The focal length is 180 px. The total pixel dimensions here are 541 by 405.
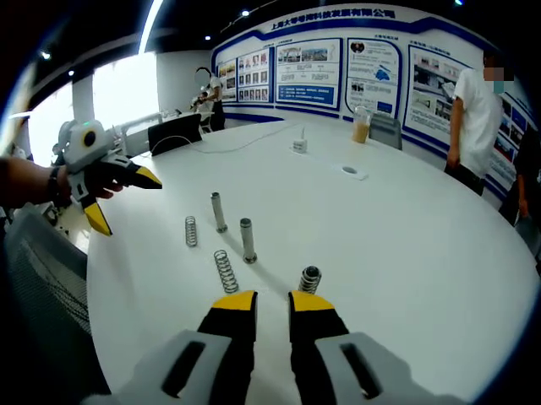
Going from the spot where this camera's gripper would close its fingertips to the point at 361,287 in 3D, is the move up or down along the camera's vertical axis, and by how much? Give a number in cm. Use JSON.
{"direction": "down", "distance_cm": 2.9}

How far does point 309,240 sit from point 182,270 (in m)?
0.17

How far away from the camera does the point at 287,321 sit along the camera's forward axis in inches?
5.61

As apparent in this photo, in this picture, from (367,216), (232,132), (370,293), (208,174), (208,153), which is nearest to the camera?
(370,293)

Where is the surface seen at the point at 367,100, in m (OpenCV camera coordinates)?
(1.117, -1.278, 1.625)

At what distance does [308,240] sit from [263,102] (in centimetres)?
334.3

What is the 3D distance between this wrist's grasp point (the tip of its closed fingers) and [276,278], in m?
0.06

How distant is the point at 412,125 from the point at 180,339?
2.25 m

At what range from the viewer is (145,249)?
7.96 inches

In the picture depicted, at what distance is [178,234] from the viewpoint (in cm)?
23.1

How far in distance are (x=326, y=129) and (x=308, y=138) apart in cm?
31.8

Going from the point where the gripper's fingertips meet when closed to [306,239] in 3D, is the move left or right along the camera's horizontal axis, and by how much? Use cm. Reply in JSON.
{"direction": "right", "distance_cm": 4.0}

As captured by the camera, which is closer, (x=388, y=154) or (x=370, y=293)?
(x=370, y=293)

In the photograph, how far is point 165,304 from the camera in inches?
5.65

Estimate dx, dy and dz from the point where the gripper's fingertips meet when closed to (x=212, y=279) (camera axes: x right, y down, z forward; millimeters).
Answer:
(-72, 18, 53)

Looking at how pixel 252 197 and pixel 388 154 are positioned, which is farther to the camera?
pixel 388 154

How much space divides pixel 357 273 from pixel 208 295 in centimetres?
17.0

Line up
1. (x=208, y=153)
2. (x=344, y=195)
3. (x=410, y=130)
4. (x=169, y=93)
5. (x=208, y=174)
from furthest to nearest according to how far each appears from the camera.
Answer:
(x=169, y=93), (x=410, y=130), (x=208, y=153), (x=208, y=174), (x=344, y=195)

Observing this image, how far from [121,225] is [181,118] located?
1.623ft

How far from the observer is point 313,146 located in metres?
0.60

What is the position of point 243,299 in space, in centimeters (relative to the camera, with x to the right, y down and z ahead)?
(-1.7, 5.0, 8.7)

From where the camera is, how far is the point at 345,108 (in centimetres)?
189.4

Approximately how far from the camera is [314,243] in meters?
0.23

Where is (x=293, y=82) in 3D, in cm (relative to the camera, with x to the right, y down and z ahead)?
(30.9, -193.6, 223.3)

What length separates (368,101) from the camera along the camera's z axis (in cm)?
162.4

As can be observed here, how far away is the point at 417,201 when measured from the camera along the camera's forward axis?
32.6 centimetres
